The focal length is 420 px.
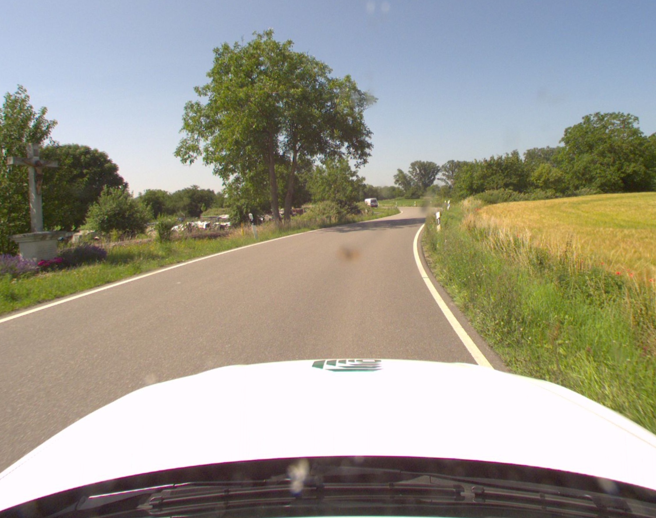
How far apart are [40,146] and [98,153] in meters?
52.8

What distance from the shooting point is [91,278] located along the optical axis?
9.07 metres

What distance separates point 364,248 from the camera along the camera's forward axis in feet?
44.2

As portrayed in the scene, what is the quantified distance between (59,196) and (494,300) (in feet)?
45.6

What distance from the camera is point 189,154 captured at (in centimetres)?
2589

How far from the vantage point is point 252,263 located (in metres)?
10.6

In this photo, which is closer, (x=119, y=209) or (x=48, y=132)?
(x=48, y=132)

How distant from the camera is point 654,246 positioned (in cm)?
1260

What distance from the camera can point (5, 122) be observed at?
12268 mm

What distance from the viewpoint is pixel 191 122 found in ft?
82.7

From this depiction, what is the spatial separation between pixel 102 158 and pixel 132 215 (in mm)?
24582

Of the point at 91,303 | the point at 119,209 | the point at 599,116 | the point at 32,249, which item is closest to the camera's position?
the point at 91,303

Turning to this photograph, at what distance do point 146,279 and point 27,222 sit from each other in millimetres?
7342

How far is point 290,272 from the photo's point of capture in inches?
364

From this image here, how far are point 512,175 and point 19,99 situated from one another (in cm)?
5771

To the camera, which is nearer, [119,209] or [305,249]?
[305,249]

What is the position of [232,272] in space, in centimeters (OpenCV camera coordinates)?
(-205, 25, 931)

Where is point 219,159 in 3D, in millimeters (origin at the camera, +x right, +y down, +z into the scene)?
(-5956, -5407, 22875)

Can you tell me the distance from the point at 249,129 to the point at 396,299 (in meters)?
18.4

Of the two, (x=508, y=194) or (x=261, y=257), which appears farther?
(x=508, y=194)

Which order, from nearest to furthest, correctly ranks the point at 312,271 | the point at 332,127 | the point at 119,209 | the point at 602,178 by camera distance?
1. the point at 312,271
2. the point at 332,127
3. the point at 119,209
4. the point at 602,178

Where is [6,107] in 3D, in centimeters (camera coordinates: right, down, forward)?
(-948, -442, 1227)

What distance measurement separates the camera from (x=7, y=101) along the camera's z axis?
12672 mm
